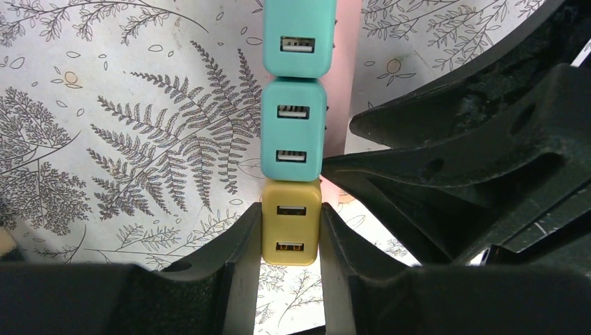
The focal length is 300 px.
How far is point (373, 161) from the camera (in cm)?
12.6
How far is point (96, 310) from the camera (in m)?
0.031
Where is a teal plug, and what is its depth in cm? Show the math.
Location: (294, 97)
Endpoints: (290, 180), (295, 78)
Size in the image = sqrt((295 - 290)^2 + (180 - 78)^2) = 102 px
Real size: about 4.0 cm
Depth = focal length * real size / size in the image = 300 * 4.0 / 102 = 11.8 cm
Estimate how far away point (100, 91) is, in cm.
18.7
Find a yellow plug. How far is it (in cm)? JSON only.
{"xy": [292, 198], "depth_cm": 12.6}
